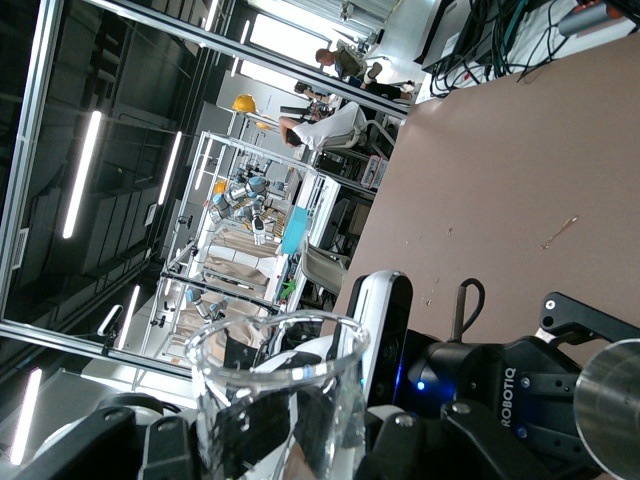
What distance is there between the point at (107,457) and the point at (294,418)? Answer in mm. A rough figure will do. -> 46
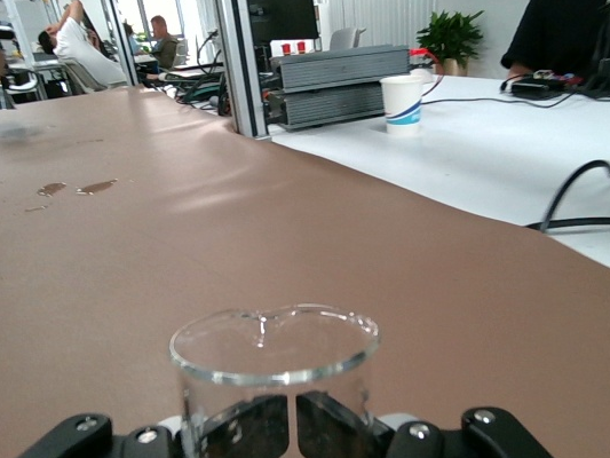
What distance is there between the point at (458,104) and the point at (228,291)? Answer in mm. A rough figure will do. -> 706
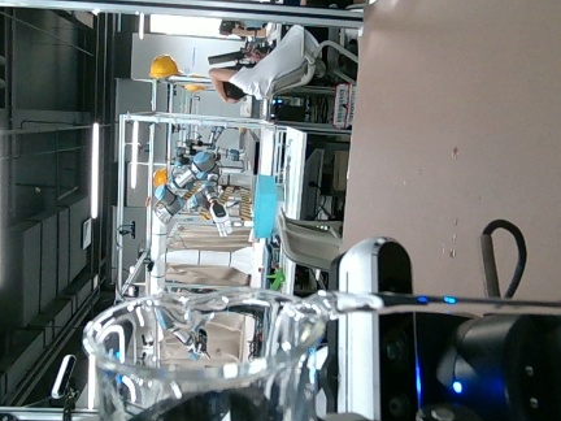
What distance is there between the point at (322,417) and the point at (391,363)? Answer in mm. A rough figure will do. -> 116
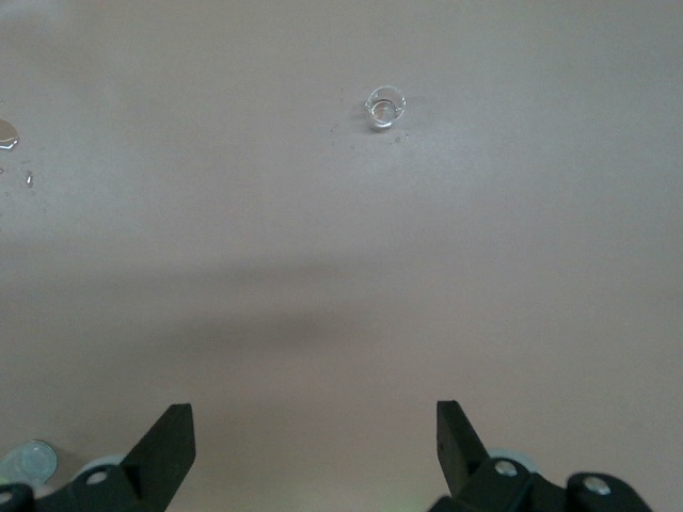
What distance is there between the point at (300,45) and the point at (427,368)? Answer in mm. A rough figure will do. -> 515
